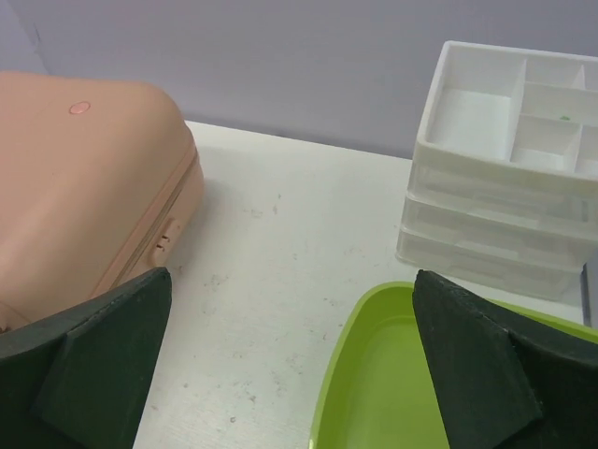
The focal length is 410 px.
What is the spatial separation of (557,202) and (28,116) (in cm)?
66.0

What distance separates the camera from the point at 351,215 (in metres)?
0.686

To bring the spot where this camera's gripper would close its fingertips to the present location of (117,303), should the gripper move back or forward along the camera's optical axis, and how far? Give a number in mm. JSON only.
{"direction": "back", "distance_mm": 45}

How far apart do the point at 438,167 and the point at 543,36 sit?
262mm

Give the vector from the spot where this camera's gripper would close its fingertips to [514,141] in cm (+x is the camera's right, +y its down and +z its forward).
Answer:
(23.4, -10.7, 28.2)

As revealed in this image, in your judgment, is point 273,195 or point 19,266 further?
point 273,195

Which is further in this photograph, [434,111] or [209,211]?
[209,211]

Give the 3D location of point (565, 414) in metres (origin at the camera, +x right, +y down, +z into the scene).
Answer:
(0.043, 0.031, 0.065)

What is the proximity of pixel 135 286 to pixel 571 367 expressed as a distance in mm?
107

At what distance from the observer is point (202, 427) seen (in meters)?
0.491

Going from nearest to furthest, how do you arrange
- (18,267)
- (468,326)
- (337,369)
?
(468,326), (18,267), (337,369)

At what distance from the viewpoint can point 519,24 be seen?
53.7cm

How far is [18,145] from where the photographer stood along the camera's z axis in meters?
0.493

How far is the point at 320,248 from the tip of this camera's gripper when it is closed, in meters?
0.502

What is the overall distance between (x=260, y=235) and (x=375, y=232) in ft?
0.619

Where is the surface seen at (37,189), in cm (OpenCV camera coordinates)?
(-28.7, -3.8, 44.2)

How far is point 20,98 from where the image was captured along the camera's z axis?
0.561m

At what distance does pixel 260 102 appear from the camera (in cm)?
79.6

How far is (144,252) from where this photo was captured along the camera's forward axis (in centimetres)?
53.6

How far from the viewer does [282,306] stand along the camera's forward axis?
58.9 centimetres

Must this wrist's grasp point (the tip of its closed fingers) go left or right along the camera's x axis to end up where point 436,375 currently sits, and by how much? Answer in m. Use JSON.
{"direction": "right", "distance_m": 0.045}

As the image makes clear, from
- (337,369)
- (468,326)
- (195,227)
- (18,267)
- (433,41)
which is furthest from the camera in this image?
(195,227)

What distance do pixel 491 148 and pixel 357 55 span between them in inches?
11.49

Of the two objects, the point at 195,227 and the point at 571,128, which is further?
the point at 195,227

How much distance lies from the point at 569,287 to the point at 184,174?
0.579 metres

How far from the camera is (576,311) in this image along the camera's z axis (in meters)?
0.550

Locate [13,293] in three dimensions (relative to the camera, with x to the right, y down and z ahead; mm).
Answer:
(-273, 66, 385)
